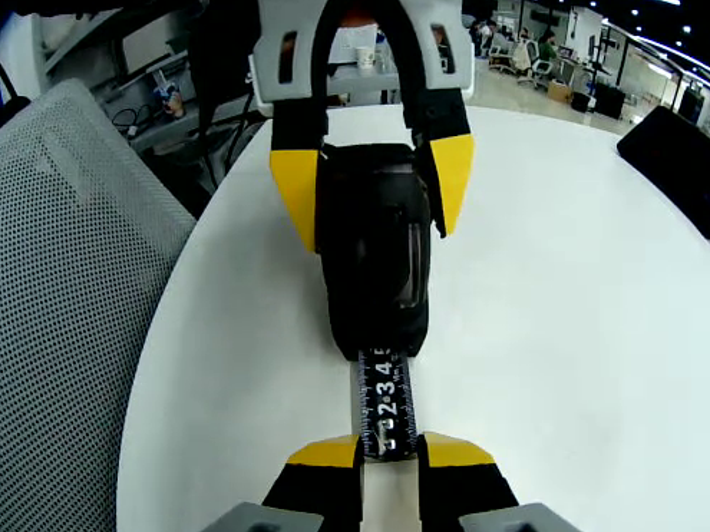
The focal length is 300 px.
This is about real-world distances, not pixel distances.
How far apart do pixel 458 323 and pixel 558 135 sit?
1.294 feet

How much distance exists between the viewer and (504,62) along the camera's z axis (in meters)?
3.757

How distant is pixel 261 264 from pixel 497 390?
165mm

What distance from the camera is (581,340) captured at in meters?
0.137

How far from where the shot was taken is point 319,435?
12.3 cm

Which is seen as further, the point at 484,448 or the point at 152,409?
the point at 152,409

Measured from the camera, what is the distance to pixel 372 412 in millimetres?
120

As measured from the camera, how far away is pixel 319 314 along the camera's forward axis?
170mm

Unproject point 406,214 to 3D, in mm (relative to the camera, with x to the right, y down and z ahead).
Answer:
(18, -19, 107)

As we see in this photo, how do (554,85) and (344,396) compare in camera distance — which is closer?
(344,396)

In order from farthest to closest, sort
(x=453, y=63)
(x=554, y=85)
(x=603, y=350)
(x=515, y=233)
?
(x=554, y=85)
(x=515, y=233)
(x=603, y=350)
(x=453, y=63)

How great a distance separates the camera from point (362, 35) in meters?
0.893

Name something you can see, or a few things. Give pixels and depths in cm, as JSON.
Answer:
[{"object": "blade", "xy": [385, 403], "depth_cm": 12.2}, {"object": "case", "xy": [373, 248], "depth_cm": 11.0}]

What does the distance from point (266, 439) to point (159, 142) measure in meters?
1.198

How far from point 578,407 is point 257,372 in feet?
0.557

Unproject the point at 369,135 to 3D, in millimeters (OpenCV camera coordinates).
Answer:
(15, -158, 344)

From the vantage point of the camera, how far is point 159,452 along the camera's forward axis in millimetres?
116

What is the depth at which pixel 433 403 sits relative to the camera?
5.02 inches
